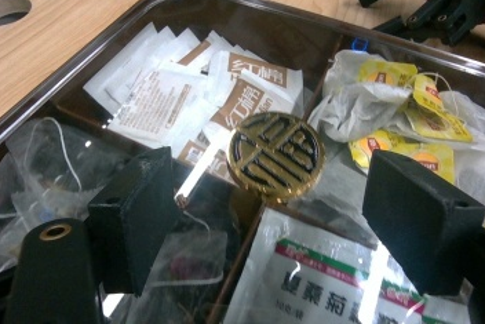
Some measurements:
1. So if the green-and-red printed packet @ (316, 276) were to go to where the round black-and-gold knob @ (277, 156) is, what's that move in the camera's left/right, up/down and forward/back? Report lengths in mm. A rough figure will do.
Left 18 millimeters, up 47 millimeters and back 20 millimeters
2. Fingers open to 70 millimeters. Is the round black-and-gold knob narrow enough for them? Answer yes or no.
Yes
